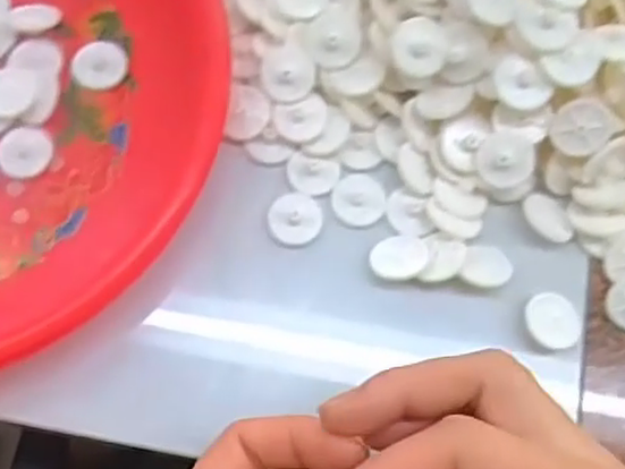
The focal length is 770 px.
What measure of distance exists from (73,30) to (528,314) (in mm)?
215

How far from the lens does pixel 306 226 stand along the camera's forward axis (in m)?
0.301

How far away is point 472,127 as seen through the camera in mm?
297

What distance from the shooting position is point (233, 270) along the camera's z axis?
29.7cm

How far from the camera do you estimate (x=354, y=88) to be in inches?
11.85

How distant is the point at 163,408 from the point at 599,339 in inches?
6.50

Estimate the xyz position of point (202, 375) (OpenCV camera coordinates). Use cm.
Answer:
(-4.1, 5.2, 28.5)

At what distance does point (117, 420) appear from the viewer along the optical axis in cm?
27.7

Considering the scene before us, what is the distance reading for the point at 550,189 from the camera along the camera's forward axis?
1.000 feet

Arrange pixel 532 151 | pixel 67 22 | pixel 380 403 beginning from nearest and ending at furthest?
pixel 380 403, pixel 532 151, pixel 67 22

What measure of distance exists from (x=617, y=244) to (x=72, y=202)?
0.211 metres

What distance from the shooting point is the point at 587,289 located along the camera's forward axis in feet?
0.981

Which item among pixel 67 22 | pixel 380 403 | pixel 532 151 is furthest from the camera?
pixel 67 22

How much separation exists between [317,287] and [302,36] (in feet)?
0.324

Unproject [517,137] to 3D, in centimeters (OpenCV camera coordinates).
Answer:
(7.7, -3.6, 29.1)

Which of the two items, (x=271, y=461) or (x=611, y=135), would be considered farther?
(x=611, y=135)

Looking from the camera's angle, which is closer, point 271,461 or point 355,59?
point 271,461

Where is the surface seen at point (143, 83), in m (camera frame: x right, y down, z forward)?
(-0.067, -0.060, 0.305)

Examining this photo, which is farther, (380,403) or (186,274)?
(186,274)

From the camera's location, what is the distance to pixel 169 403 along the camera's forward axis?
282 millimetres

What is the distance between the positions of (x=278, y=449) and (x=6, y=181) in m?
0.152

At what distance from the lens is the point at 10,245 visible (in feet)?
0.962
